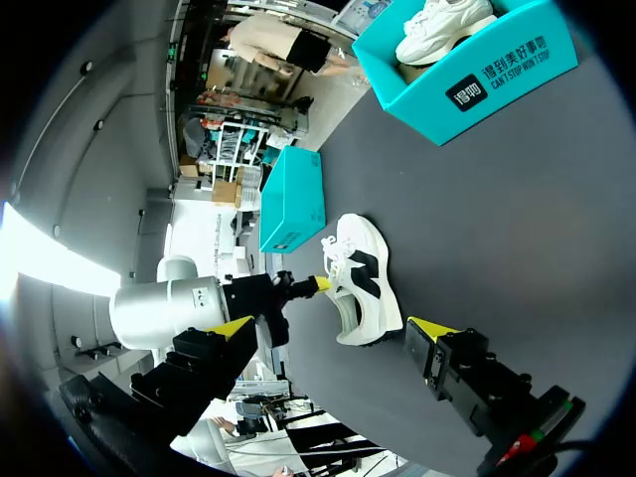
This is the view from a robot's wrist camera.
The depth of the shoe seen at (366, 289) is 0.37 m.
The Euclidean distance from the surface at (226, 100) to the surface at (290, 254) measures 3.12 m.
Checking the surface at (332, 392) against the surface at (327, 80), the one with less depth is the surface at (332, 392).
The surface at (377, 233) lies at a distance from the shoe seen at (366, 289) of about 0.13 m.
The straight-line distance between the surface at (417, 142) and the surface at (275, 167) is 0.60 m.
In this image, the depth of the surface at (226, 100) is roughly 2.40 m.
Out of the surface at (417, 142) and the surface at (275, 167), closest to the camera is the surface at (417, 142).
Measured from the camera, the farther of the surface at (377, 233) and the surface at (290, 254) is the surface at (290, 254).
